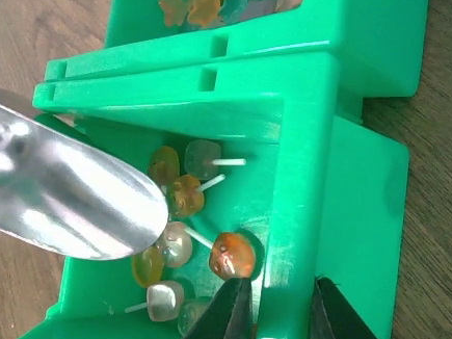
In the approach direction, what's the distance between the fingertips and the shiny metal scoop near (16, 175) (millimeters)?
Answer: 87 mm
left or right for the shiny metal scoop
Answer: left
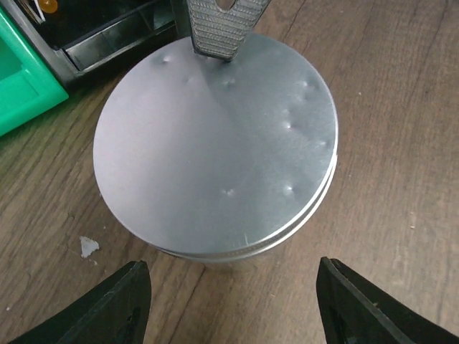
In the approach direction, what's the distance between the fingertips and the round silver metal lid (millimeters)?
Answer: 16 mm
